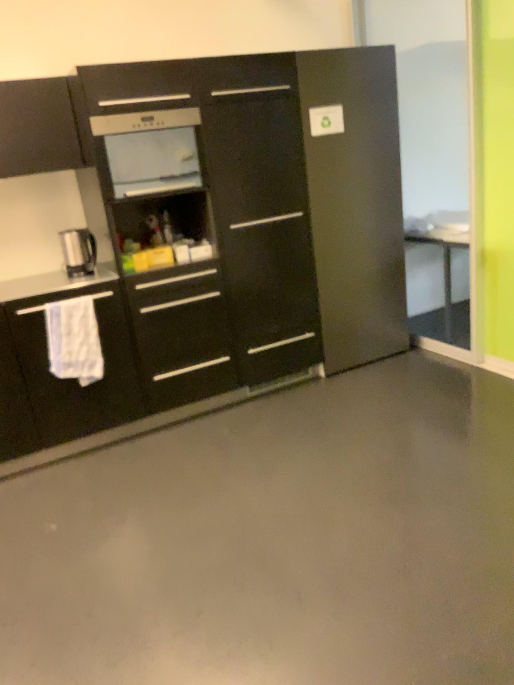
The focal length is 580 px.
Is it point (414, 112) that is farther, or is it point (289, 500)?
point (414, 112)

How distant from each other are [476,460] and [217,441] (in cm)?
129

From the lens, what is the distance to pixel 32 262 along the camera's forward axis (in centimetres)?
330

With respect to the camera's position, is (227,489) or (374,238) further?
(374,238)

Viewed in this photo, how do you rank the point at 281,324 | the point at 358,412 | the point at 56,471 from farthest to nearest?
the point at 281,324
the point at 358,412
the point at 56,471

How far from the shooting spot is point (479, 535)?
6.88 ft

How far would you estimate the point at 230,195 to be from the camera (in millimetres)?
3088

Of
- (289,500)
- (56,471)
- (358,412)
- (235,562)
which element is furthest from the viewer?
(358,412)

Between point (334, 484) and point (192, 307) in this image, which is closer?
point (334, 484)

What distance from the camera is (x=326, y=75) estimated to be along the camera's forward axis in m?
3.18

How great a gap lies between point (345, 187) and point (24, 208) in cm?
183

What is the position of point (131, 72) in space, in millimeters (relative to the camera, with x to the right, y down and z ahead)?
(-591, -1246, 2736)

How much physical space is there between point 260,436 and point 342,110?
74.1 inches

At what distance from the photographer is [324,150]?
3.27 m

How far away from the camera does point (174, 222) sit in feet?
11.1

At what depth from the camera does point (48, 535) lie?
242 cm

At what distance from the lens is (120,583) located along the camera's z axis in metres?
2.08

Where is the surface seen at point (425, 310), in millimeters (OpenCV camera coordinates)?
(1367, -198, 4645)

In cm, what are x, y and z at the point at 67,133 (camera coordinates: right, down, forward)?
(-95, -101, 289)

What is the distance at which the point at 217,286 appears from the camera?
3172 mm

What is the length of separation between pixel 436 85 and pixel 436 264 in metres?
1.32

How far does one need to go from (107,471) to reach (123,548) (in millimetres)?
675

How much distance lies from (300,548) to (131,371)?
137 cm
